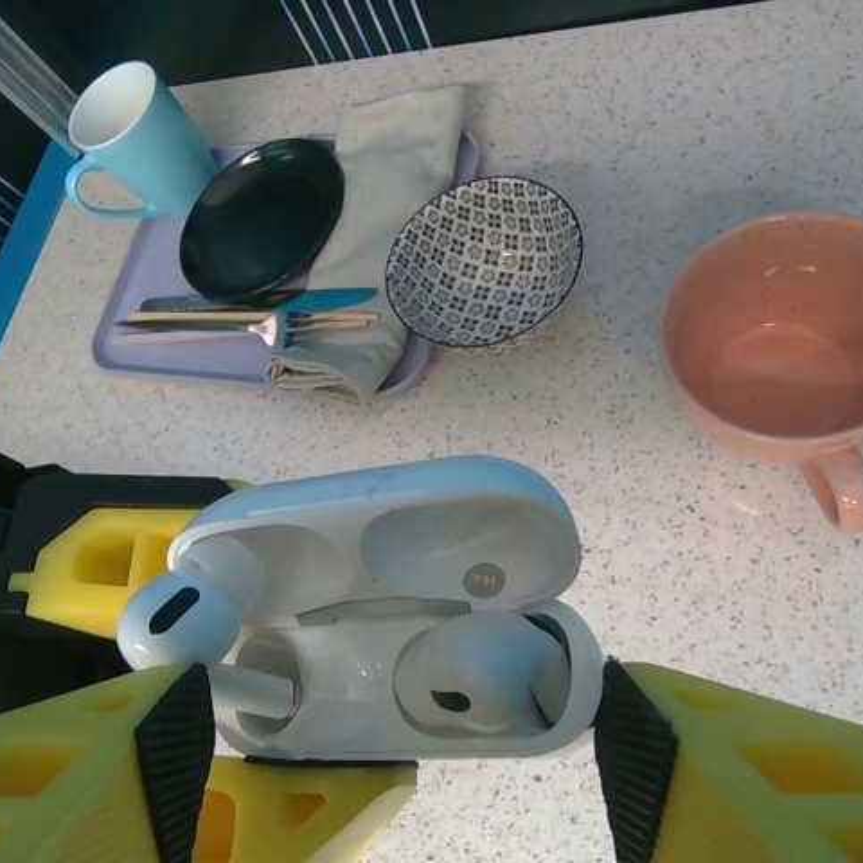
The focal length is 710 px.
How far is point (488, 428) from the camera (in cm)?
43.7
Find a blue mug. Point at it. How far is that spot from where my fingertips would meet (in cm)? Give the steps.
Where the fingertips would meet: at (399, 700), depth ≈ 9.3 cm
Blue mug: at (132, 133), depth ≈ 52.0 cm
Forward = object depth − fingertip depth = 52.0 − 9.3 = 42.7 cm
Right of the fingertips ≈ -19.2 cm
Down from the fingertips ≈ -26.1 cm
Total distance = √(forward² + right² + down²) = √(42.7² + (-19.2)² + (-26.1)²) = 53.6 cm
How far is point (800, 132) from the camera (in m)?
0.428
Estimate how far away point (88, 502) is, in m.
0.135
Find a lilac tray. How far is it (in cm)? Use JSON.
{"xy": [220, 360], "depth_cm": 53.7}
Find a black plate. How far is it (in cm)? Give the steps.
Pixel: (265, 216)
Edge pixels: (195, 286), (330, 152)
Apparent size = √((330 − 195)² + (286 − 152)²) = 190 px
Actual size ≈ 14.8 cm
Distance from the camera = focal length × actual size ÷ apparent size = 710 × 14.8 ÷ 190 = 55.3 cm
